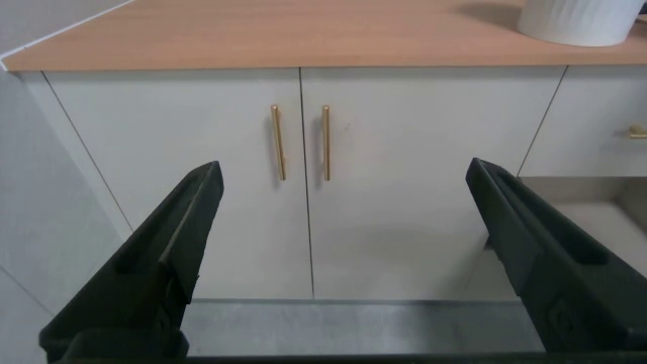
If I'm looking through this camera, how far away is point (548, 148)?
59.5 cm.

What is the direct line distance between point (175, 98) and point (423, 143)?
42.7 cm.

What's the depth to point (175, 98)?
52.9 cm.

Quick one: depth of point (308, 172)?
62.8 cm.

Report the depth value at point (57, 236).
58.3 cm.

